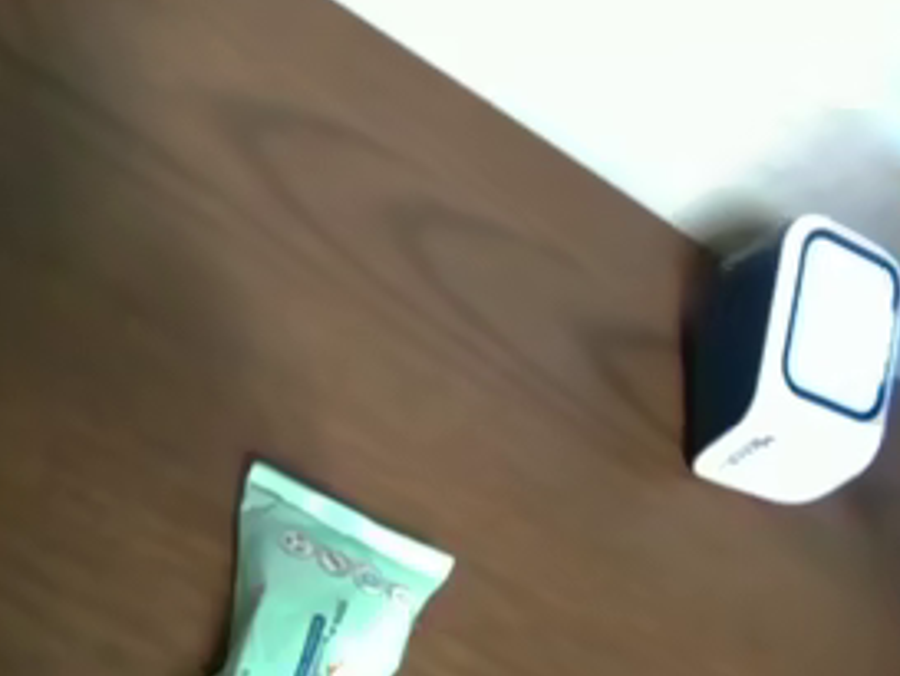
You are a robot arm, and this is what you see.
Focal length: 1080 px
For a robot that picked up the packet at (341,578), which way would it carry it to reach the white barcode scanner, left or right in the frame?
Right.
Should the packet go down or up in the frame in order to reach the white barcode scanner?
Up.
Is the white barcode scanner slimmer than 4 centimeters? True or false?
False.
